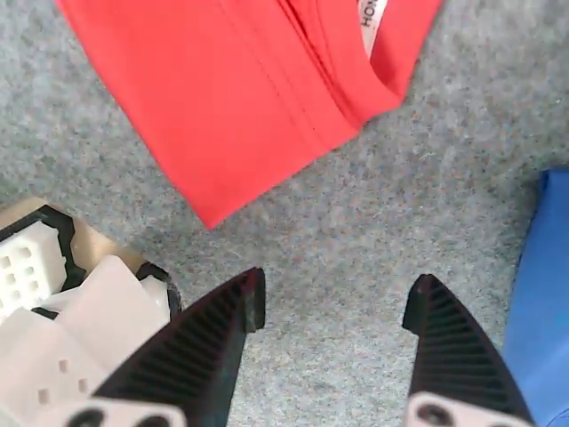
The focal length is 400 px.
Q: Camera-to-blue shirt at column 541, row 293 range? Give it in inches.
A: approx. 7.0 inches
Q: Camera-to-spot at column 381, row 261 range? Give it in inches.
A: approx. 7.7 inches
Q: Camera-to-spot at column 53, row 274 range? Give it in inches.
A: approx. 7.3 inches
